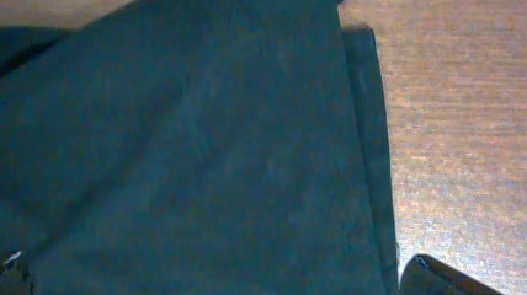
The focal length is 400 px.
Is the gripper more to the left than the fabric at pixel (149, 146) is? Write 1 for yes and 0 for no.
0

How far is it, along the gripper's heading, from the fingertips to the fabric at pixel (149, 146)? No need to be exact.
Measured along the approach axis, the fingertips are short of the fabric at pixel (149, 146) by 6 in.

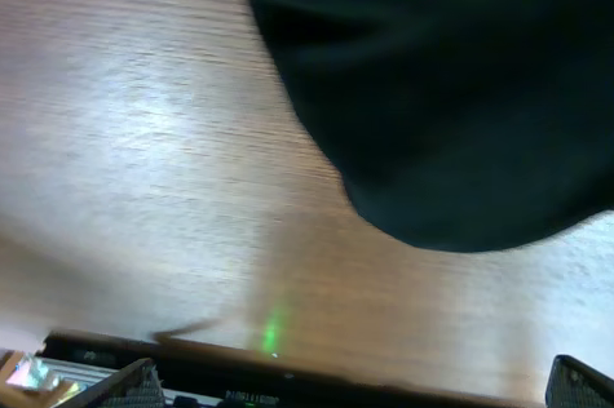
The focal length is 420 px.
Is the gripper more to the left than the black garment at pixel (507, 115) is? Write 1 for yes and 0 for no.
1

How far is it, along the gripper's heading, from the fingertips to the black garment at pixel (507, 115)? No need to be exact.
Measured along the approach axis, the fingertips are short of the black garment at pixel (507, 115) by 2 in.

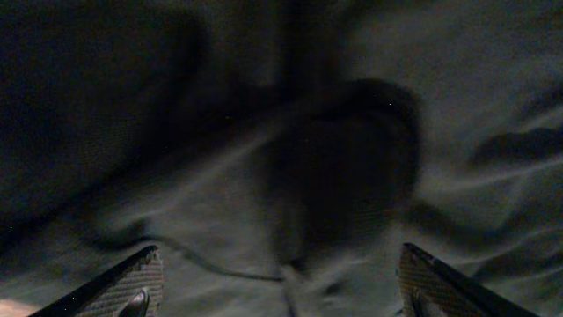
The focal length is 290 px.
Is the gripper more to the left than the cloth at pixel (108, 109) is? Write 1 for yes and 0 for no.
0

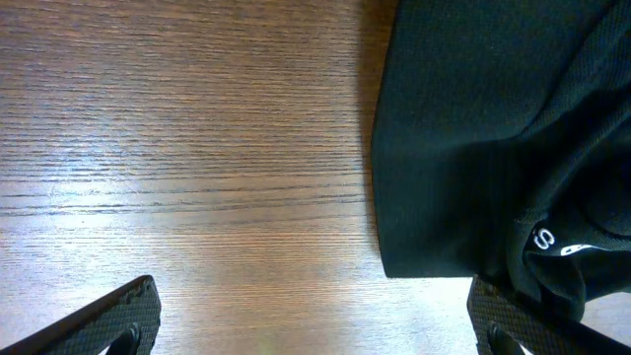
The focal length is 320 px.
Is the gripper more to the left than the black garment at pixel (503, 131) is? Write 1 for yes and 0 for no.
1

